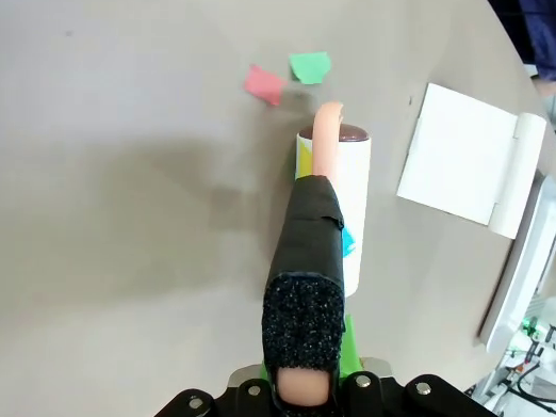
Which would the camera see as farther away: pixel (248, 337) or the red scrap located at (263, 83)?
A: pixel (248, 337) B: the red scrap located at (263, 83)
A
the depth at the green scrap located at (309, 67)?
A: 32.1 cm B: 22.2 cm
B
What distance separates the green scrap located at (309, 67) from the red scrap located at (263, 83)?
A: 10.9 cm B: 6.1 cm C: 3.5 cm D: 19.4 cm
C
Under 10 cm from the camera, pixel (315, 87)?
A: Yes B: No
B
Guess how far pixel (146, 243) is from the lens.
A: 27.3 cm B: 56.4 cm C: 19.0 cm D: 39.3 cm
C
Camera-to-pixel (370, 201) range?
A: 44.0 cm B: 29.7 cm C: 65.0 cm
B
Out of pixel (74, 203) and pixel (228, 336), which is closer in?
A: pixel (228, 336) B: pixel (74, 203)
B
